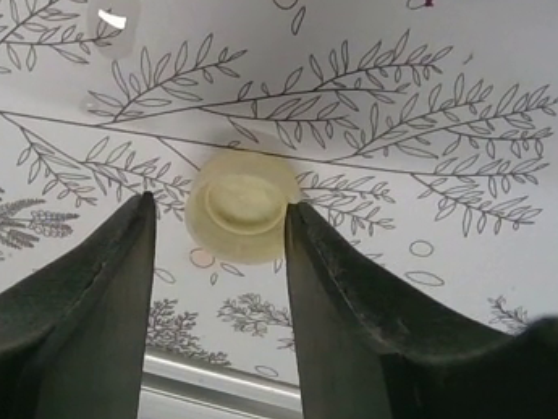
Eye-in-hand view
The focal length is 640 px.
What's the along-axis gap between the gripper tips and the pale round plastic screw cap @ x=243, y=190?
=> 0.017 m
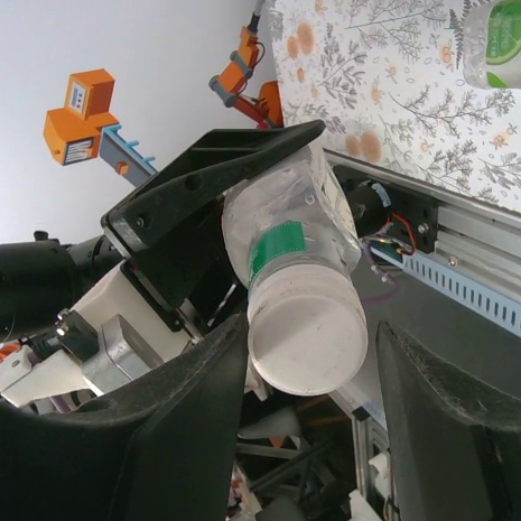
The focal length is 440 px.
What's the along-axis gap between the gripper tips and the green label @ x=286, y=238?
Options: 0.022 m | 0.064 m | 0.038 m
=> 0.038 m
